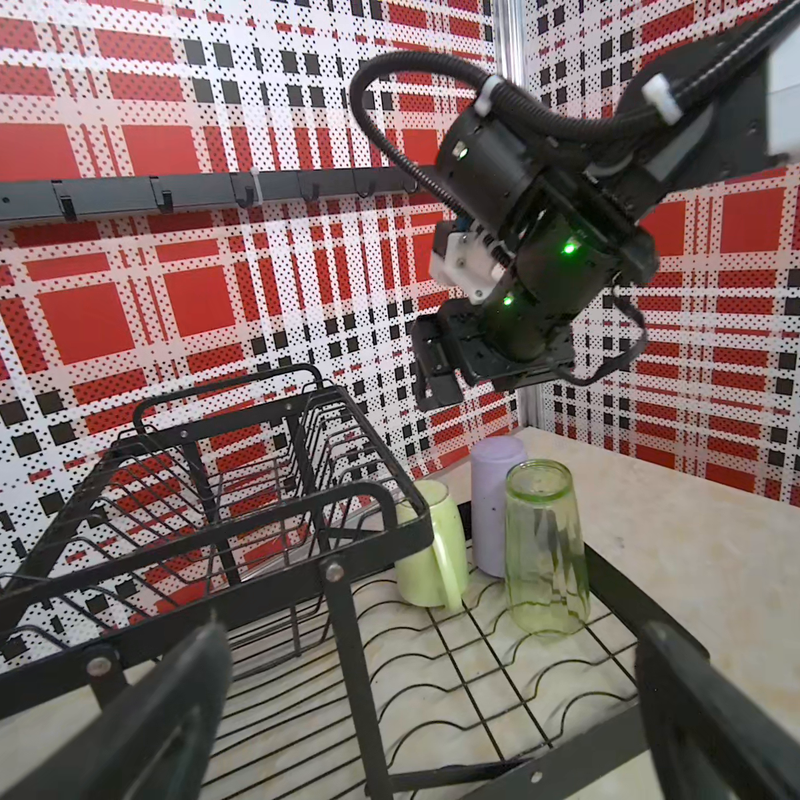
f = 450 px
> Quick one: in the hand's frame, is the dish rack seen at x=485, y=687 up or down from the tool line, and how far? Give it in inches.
The up/down offset of the dish rack seen at x=485, y=687 from the tool axis, in the end effector's frame, is 12 inches down.
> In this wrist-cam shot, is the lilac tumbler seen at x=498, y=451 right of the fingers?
Yes.
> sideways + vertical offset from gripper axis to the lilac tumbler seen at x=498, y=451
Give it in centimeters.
To center the lilac tumbler seen at x=498, y=451 on the tool axis, the gripper moves 8 centimeters to the right and 18 centimeters down.
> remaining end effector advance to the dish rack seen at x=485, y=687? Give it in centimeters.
Approx. 19 centimeters.
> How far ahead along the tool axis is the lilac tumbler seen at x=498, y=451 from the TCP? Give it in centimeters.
The lilac tumbler seen at x=498, y=451: 34 centimeters.
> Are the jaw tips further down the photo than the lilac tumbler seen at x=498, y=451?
Yes.
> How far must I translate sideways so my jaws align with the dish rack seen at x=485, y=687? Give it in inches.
2 inches to the right to line up with the dish rack seen at x=485, y=687.
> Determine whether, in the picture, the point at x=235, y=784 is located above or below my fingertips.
In the picture, the point at x=235, y=784 is below the fingertips.
